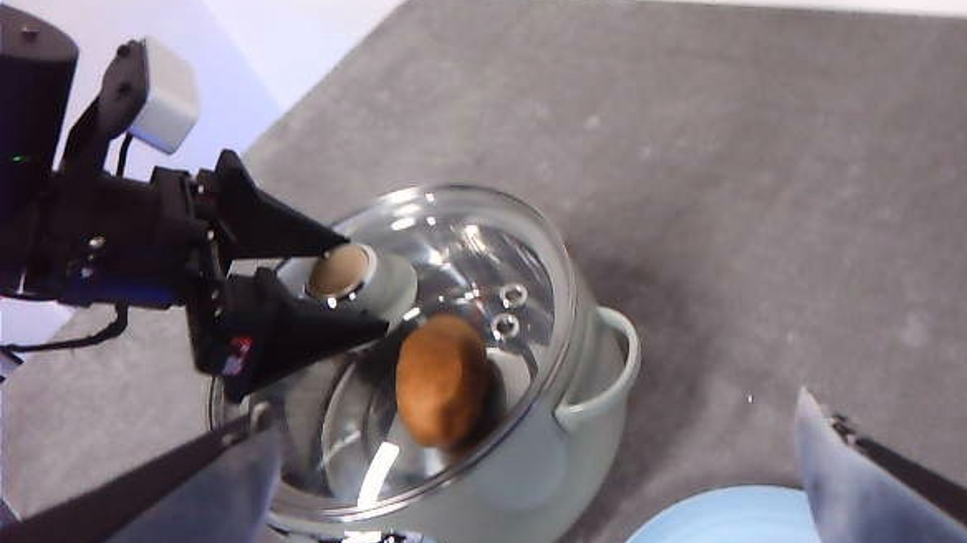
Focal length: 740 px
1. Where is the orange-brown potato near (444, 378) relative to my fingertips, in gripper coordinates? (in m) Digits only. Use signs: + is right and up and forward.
[-0.059, -0.147, 0.288]
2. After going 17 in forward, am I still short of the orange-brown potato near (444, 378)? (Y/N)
N
